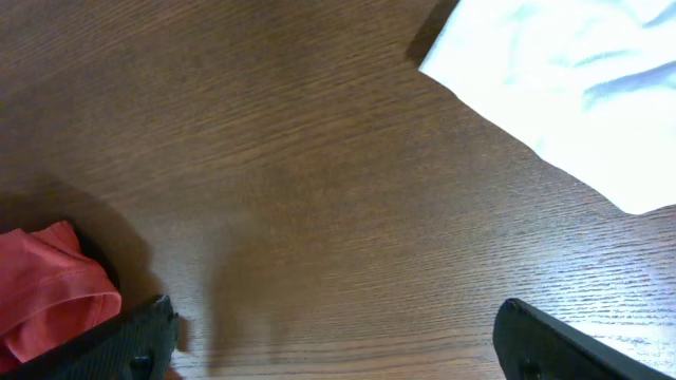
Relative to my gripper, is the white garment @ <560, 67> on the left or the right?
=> With respect to the fingers, the white garment @ <560, 67> is located on the right.
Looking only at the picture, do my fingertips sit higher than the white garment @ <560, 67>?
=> No.
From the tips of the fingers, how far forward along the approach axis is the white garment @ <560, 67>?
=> In the gripper's forward direction, the gap from the tips to the white garment @ <560, 67> measures 111mm.
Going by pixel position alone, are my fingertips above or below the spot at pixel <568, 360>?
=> The fingertips appear above the spot at pixel <568, 360> in the 2D image.
